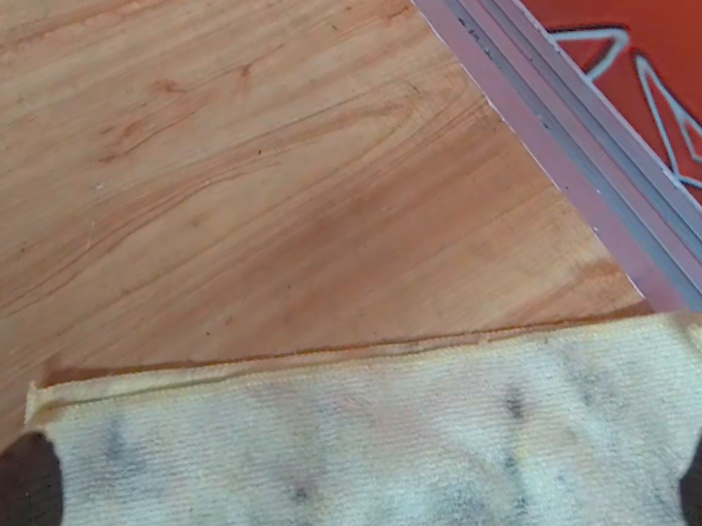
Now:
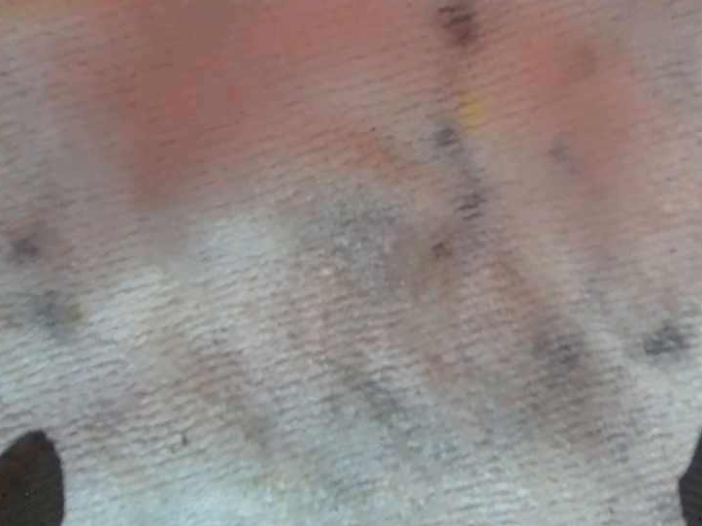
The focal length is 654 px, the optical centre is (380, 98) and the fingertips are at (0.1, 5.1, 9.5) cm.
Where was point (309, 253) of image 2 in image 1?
[439, 521]
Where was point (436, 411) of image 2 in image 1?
out of view
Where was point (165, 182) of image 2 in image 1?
[380, 463]
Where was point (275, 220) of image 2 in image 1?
[427, 495]
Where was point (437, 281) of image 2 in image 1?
out of view
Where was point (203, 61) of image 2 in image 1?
[403, 408]
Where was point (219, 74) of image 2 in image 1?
[410, 415]
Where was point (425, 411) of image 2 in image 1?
out of view
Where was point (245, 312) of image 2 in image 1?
out of view
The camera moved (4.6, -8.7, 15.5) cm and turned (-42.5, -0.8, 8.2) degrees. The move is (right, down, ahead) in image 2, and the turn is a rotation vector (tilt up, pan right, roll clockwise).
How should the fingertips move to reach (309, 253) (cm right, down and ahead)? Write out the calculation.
Same point in image 1: (439, 521)
Lens distortion: small, but non-square pixels can throw off triangulation
Depth ~ 12.1 cm
Right of the camera ~ -1.3 cm
Down from the camera ~ 2.7 cm
From the fingertips = (right, down, depth) - fingertips = (-1.3, 2.7, 12.1) - (0.1, 5.1, 9.5) = (-1.4, -2.4, 2.6) cm
Between the fingers? no
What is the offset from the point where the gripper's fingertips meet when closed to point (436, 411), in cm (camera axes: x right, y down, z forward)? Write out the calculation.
Same point in image 1: out of view, so can't triangulate
Depth ~ 12.5 cm
Right of the camera ~ 1.1 cm
Down from the camera ~ 5.6 cm
From the fingertips = (right, down, depth) - fingertips = (1.1, 5.6, 12.5) - (0.1, 5.1, 9.5) = (1.0, 0.5, 3.0) cm
Between the fingers? no
